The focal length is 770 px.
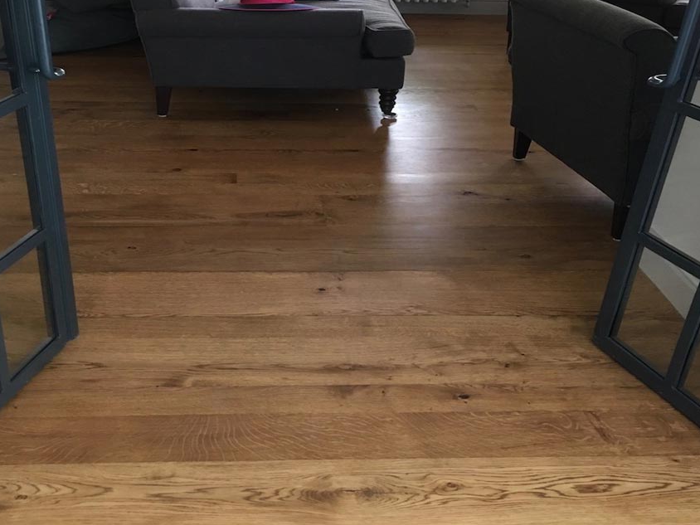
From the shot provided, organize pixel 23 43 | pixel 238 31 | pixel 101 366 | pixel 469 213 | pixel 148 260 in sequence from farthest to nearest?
pixel 238 31, pixel 469 213, pixel 148 260, pixel 101 366, pixel 23 43

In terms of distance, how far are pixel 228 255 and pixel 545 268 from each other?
1.01 m

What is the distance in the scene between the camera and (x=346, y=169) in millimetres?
3111

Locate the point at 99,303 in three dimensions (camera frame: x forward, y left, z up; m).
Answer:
(2.14, 0.70, -0.12)

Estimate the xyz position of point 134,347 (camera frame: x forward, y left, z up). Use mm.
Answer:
(1971, 556, -220)

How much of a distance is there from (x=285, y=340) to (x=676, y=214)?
1085mm

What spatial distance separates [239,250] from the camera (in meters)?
2.46

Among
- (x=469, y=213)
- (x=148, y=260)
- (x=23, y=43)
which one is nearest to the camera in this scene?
(x=23, y=43)

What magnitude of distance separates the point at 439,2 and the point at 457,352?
4484 mm

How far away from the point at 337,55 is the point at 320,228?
1172mm

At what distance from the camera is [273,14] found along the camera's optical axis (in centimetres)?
337

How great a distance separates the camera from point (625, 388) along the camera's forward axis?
76.3 inches

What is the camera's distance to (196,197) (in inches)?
110

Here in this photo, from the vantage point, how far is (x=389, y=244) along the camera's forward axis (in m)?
2.57

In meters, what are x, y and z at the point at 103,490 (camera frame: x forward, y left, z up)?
(1.53, 0.50, -0.46)

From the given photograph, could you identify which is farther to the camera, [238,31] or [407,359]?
[238,31]

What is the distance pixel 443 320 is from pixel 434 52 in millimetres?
3101

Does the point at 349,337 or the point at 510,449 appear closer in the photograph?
the point at 510,449

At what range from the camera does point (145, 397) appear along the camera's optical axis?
180 cm

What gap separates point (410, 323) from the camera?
214cm

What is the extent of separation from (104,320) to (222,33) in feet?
5.73

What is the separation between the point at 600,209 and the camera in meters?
2.87

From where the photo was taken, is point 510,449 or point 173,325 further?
point 173,325
